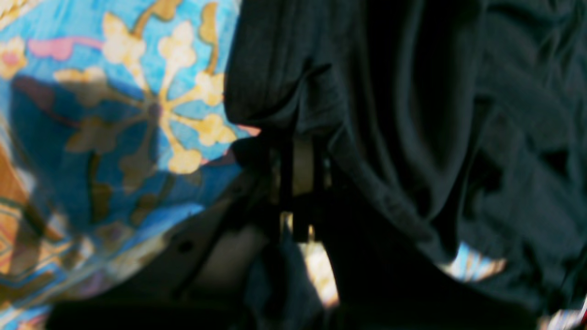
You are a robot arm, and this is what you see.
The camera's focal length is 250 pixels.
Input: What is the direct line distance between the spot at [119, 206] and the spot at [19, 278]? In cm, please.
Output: 4.3 centimetres
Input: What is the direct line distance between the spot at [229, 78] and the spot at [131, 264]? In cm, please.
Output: 8.6 centimetres
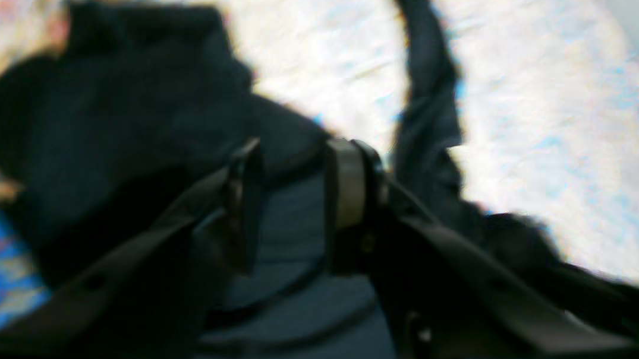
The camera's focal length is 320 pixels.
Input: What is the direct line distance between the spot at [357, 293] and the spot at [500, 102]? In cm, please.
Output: 29.8 centimetres
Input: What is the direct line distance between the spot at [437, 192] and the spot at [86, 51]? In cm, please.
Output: 29.8 centimetres
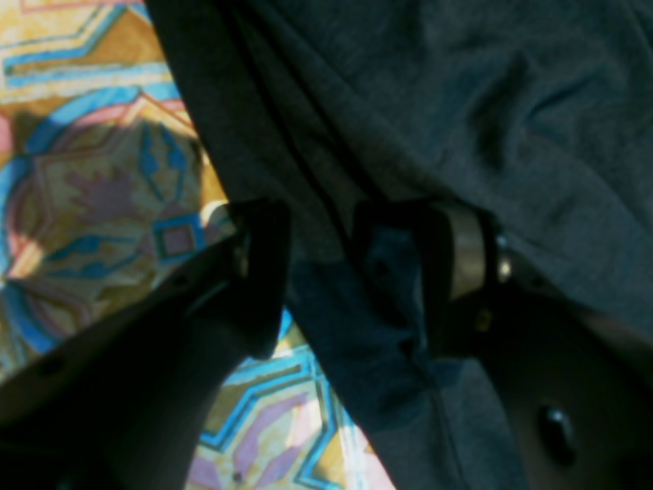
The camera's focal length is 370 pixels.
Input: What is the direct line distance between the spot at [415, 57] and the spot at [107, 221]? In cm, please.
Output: 10.4 centimetres
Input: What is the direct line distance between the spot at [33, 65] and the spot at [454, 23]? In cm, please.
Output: 12.3 centimetres
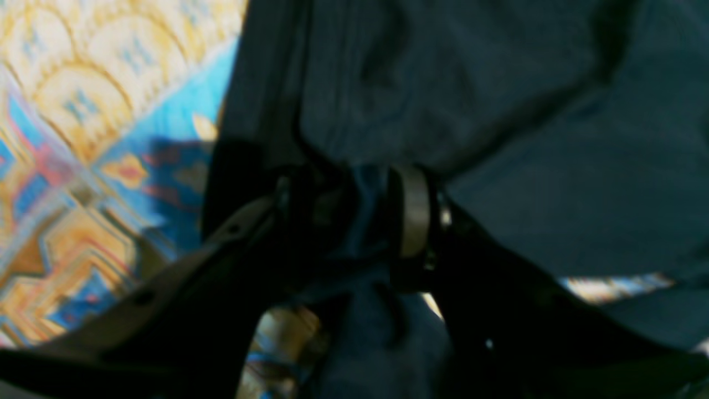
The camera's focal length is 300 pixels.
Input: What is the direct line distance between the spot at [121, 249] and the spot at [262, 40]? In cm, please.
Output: 10.5 centimetres
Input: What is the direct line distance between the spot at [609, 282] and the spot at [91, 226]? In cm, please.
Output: 25.4 centimetres
